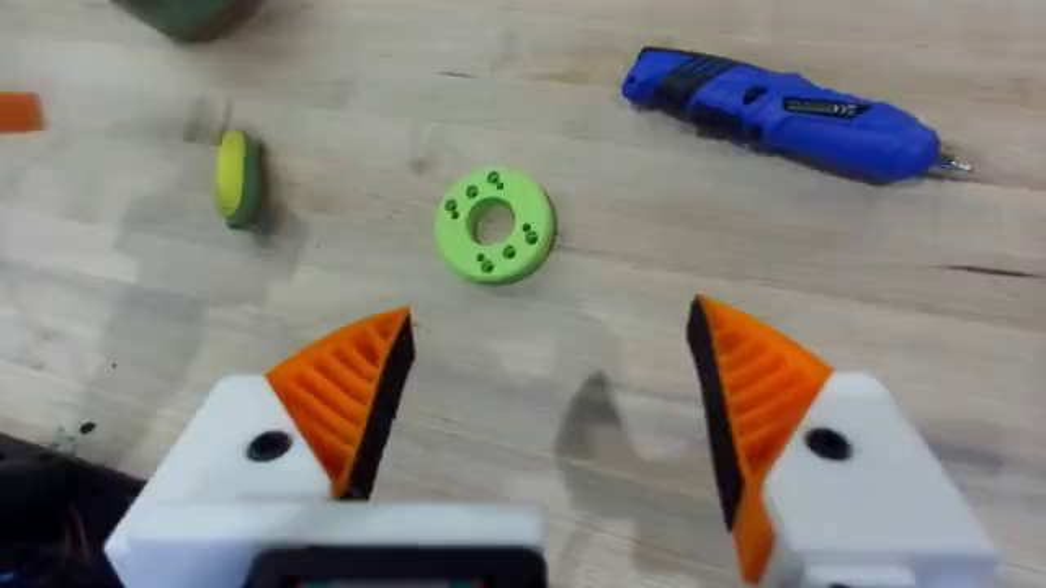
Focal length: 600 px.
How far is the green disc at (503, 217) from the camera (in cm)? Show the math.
Real span ≈ 8.7 cm
Edge pixels: (453, 268), (536, 185)
Span in the image = √((536 − 453)² + (268 − 185)²) = 117 px
Depth = focal length × real span ÷ span in the image = 600 × 8.7 ÷ 117 = 44.6 cm
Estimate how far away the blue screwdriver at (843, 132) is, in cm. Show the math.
Real span ≈ 23.2 cm
Edge pixels: (632, 65), (966, 171)
Span in the image = √((966 − 632)² + (171 − 65)²) = 350 px
Depth = focal length × real span ÷ span in the image = 600 × 23.2 ÷ 350 = 39.8 cm
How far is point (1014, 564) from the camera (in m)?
0.342
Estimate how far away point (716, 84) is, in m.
0.406
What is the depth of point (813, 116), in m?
0.382
